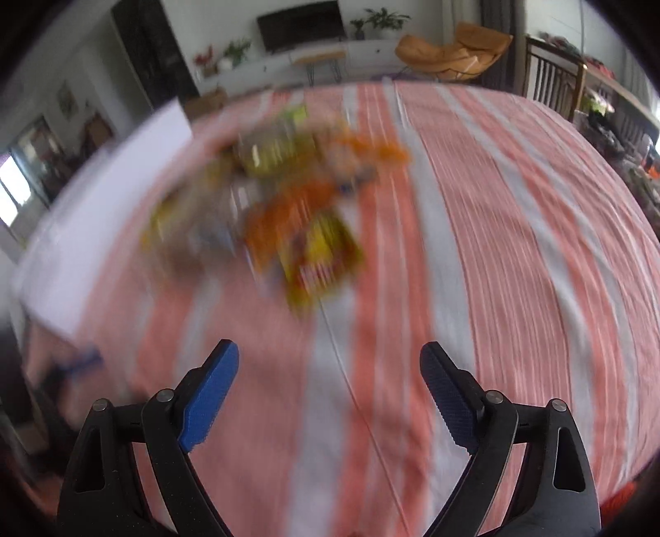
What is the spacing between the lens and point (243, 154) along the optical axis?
0.777 ft

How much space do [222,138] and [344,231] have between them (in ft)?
1.193

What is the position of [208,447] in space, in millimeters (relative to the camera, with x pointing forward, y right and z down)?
(138, -86, 127)

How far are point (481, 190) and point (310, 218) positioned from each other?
178 mm

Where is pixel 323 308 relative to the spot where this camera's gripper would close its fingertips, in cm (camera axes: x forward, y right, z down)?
(5.4, -0.3, -1.1)

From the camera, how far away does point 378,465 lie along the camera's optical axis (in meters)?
0.118

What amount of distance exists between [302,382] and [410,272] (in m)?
0.112

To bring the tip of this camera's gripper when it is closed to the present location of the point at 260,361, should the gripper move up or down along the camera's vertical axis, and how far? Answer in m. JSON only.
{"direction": "down", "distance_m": 0.026}

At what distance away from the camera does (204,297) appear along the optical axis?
21.0cm

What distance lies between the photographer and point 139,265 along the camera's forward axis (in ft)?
0.852

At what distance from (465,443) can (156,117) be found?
0.598m

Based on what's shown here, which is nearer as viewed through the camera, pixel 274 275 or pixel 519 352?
pixel 519 352

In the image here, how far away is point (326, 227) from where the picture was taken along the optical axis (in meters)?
0.206

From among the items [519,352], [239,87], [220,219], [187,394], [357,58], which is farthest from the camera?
[239,87]

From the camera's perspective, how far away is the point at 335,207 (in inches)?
9.30

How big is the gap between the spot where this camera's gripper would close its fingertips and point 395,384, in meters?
0.055

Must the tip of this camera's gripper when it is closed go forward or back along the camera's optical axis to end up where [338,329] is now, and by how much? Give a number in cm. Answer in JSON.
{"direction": "forward", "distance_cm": 4.4}

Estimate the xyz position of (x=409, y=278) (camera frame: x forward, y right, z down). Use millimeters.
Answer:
(182, 61, 4)

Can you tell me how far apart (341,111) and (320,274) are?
1.054 feet

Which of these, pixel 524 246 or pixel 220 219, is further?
pixel 220 219

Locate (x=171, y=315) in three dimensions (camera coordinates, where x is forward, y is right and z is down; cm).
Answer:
(20.7, -14.7, 4.0)

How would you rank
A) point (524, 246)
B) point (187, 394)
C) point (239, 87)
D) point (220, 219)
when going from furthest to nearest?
1. point (239, 87)
2. point (220, 219)
3. point (524, 246)
4. point (187, 394)

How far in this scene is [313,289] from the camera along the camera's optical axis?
191mm

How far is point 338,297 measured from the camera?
0.609 ft

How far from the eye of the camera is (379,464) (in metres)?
0.118

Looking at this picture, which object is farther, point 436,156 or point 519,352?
point 436,156

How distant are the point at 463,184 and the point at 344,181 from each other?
0.413 ft
